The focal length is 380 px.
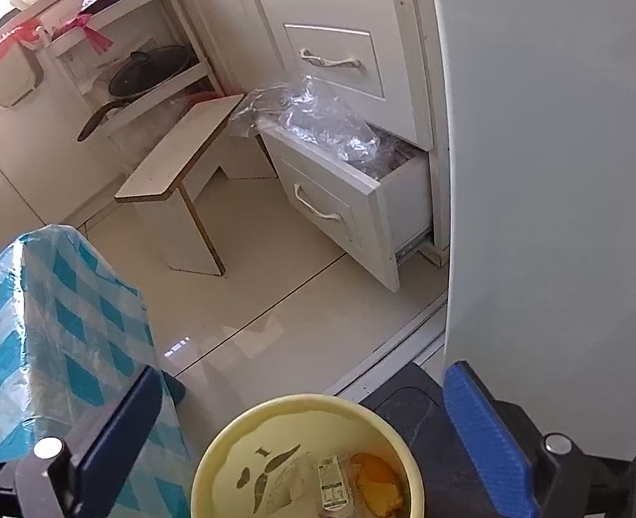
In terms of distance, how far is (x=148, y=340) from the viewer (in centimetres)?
57.9

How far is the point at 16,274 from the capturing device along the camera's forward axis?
12.68 inches

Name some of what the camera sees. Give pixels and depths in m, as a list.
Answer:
- small printed carton [334, 482]: 0.408 m
- orange scrap [380, 485]: 0.408 m

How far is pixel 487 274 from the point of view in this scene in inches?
9.70

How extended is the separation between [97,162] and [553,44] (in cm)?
129.4

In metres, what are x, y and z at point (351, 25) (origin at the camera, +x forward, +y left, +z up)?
(0.393, -0.042, 0.283)

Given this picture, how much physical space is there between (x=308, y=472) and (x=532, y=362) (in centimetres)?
32.1

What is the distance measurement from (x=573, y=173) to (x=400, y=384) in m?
0.49

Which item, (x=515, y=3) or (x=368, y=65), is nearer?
(x=515, y=3)

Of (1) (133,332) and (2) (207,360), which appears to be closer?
(1) (133,332)

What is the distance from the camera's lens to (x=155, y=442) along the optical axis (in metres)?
0.37

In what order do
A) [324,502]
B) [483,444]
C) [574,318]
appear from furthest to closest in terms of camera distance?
[324,502], [574,318], [483,444]

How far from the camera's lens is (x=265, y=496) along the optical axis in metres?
0.41

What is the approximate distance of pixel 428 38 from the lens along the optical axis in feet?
1.13

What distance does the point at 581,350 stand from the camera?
0.661 feet

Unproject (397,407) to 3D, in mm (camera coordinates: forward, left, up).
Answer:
(544, -125, -229)

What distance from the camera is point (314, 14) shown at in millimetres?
432

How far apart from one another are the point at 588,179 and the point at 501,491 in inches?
5.41
